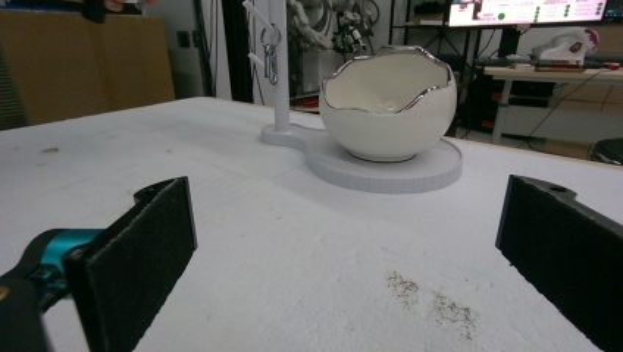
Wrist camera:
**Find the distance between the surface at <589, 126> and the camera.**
~149.1 centimetres

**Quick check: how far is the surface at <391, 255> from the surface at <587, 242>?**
~15.4 centimetres

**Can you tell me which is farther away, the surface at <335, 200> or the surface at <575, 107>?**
the surface at <575, 107>

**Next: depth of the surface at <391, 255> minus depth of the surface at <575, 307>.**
~14.6 centimetres

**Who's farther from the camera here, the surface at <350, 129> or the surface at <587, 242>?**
the surface at <350, 129>

